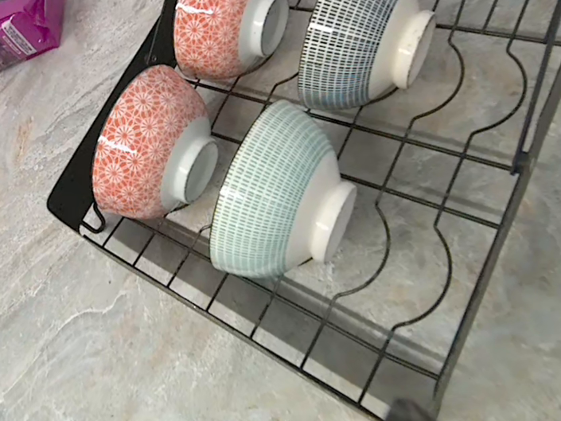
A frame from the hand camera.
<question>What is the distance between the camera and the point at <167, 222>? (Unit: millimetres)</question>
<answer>Approx. 444 millimetres</answer>
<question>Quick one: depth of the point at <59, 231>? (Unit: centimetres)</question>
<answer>Approx. 48.2 centimetres</answer>
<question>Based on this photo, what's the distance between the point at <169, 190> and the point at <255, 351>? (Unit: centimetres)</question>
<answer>Approx. 11.9 centimetres</answer>
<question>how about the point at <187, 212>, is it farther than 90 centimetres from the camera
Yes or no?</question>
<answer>No</answer>
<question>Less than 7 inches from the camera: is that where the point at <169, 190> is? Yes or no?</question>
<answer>No</answer>
